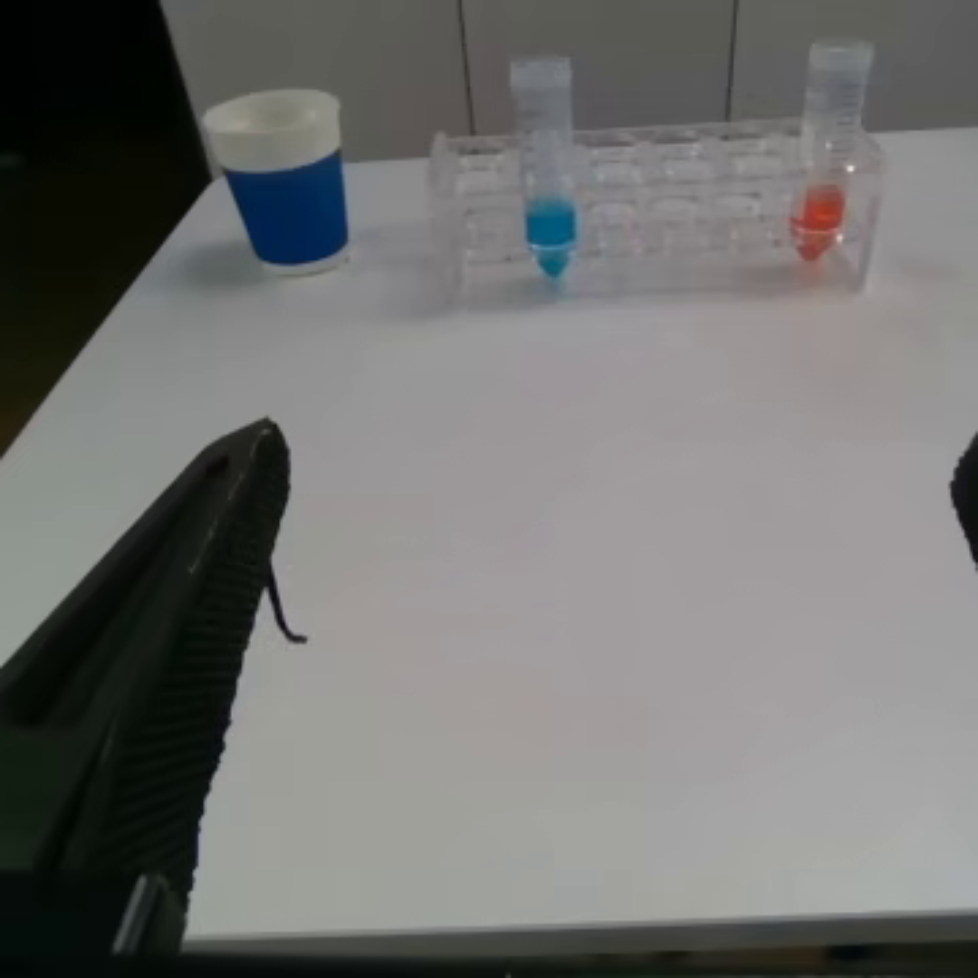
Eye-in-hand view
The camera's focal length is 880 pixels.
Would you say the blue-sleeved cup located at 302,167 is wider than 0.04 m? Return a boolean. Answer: true
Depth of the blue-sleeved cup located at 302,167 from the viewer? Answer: 49.4 cm
